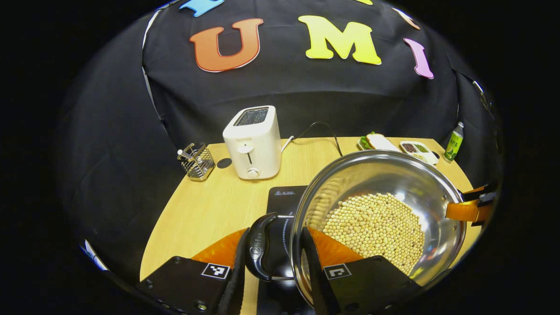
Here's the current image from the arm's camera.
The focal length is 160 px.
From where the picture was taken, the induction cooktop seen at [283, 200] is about 29.2 centimeters away.
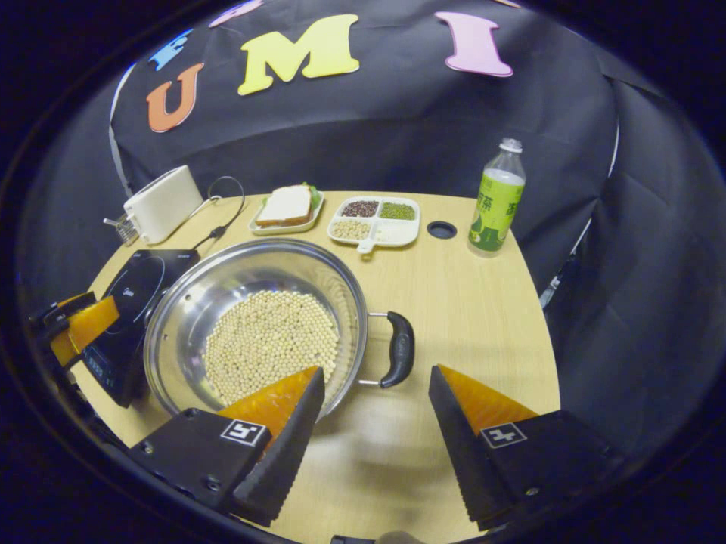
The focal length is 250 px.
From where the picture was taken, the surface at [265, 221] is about 43.9 centimeters away.
